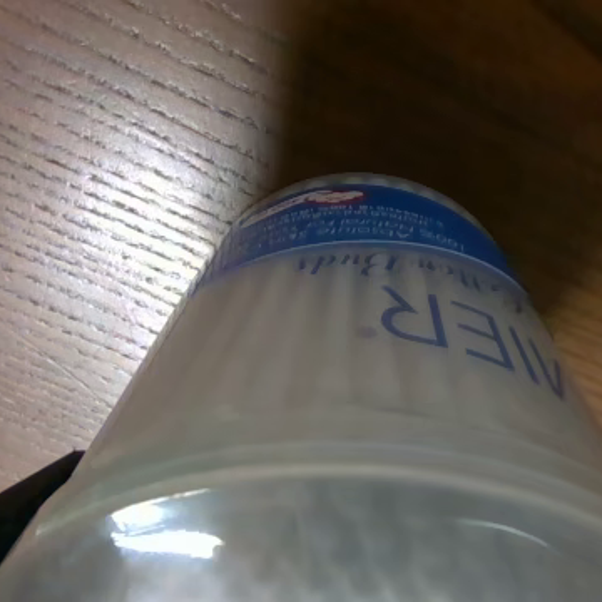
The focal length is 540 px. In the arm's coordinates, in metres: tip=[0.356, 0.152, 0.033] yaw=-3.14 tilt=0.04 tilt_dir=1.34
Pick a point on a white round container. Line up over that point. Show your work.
White round container: pixel (352, 452)
Spot straight below the gripper: (343, 357)
Gap right in the image: about 0.002 m
Gap up in the image: about 0.039 m (as if seen from straight overhead; perspective puts the point's pixel below the landing spot)
Image right, in the arm's axes = (cos(yaw), sin(yaw)) = (cos(-3.14), sin(-3.14)) = (-1.000, -0.002)
Image up, in the arm's axes = (-sin(yaw), cos(yaw)) = (0.002, -1.000)
Move = gap right * image right + gap up * image up = 0.002 * (-1.000, -0.002) + 0.039 * (0.002, -1.000) = (-0.002, -0.039) m
New position = tip + move = (0.356, 0.152) + (-0.002, -0.039) = (0.354, 0.113) m
Distance to move = sqrt((-0.002)^2 + (-0.039)^2) = 0.039 m
Lined up already (within 0.02 m)? 0.039 >= 0.02, so no
